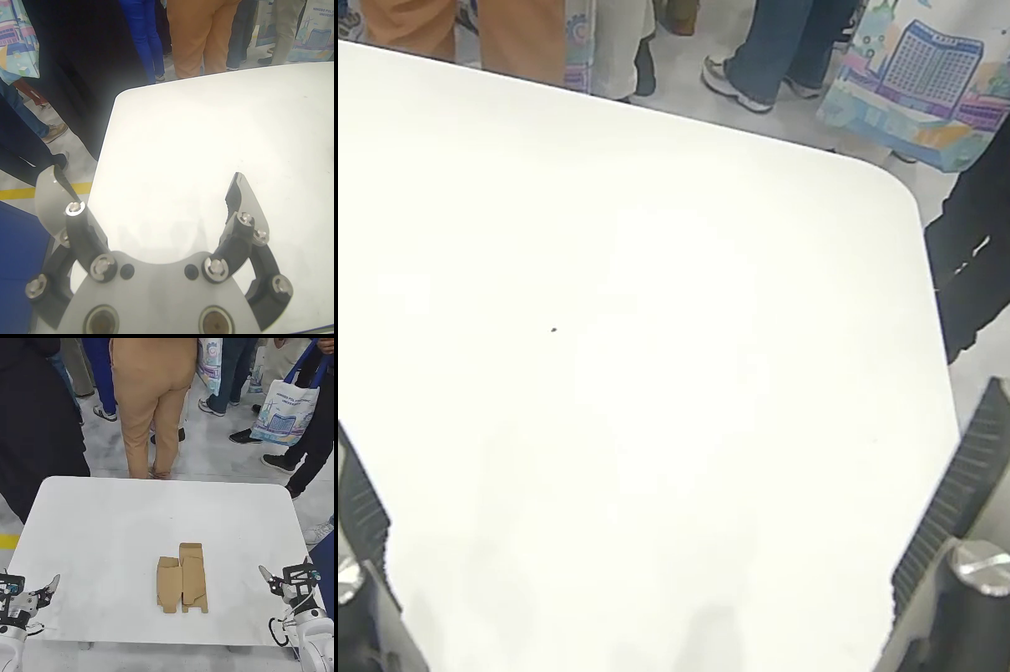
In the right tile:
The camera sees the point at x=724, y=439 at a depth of 30 centimeters.
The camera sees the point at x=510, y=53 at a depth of 102 centimeters.
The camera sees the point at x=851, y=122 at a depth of 107 centimeters.
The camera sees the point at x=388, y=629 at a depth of 8 centimeters.
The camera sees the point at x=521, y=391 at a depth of 30 centimeters.
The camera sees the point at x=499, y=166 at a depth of 42 centimeters.
